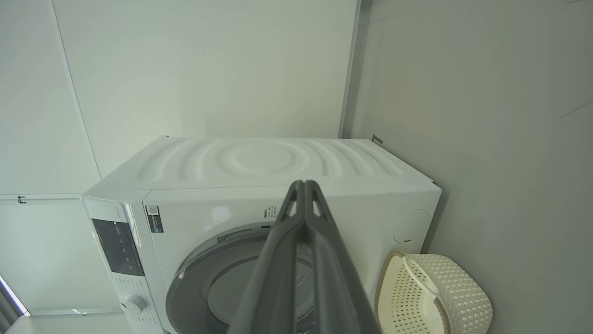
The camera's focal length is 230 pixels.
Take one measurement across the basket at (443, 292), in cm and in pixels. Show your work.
True span ~ 22.9 cm
Opposite edges: (376, 292), (484, 292)
Span in pixels = 484 - 376 = 108 px
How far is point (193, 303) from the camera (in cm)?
55.6
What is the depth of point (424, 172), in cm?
60.7
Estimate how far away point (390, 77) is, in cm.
76.7
